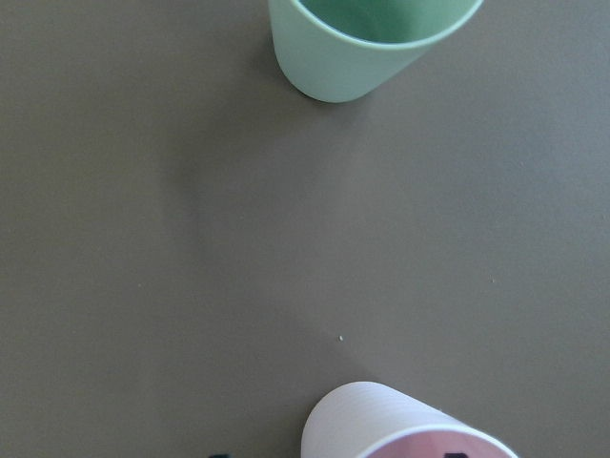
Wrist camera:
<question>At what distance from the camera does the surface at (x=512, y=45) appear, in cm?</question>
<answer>23.4 cm</answer>
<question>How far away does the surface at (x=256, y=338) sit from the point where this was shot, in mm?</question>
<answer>207 mm</answer>
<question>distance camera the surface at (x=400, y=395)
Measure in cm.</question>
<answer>19.6 cm</answer>
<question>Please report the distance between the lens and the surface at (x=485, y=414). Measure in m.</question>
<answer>0.221 m</answer>
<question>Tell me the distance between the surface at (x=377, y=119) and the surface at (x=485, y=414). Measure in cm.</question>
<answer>15.7 cm</answer>
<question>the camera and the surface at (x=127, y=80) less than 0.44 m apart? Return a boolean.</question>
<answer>true</answer>
